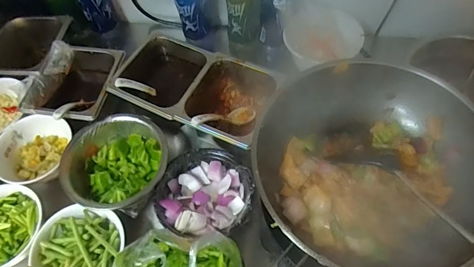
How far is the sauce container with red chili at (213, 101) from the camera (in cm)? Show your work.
Endpoints: (191, 83), (260, 113)
True span ≈ 14.7 cm
Span in pixels = sqrt((260 - 191)^2 + (113 - 83)^2) = 75 px
Focal length ≈ 360 px
Distance = focal length * true span / span in pixels = 360 * 14.7 / 75 = 70.6 cm
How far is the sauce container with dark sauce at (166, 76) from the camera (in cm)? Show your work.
Endpoints: (107, 83), (182, 118)
True span ≈ 17.0 cm
Span in pixels = sqrt((182 - 107)^2 + (118 - 83)^2) = 83 px
Distance = focal length * true span / span in pixels = 360 * 17.0 / 83 = 73.7 cm
